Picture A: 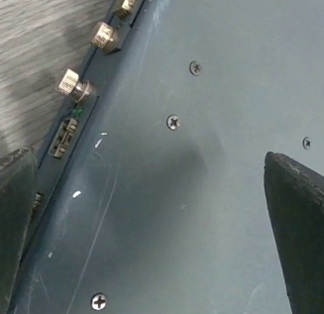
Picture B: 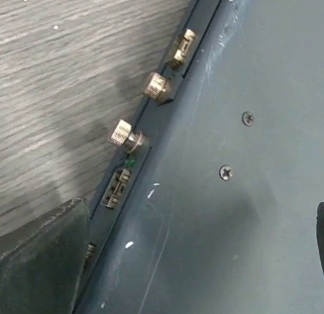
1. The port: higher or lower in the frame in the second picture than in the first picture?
Lower
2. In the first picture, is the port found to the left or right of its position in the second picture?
Left
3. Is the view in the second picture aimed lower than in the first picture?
No
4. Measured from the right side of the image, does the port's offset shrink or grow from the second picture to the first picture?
Grow
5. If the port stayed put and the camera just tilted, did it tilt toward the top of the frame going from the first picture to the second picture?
Yes
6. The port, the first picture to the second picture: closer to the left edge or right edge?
Right edge
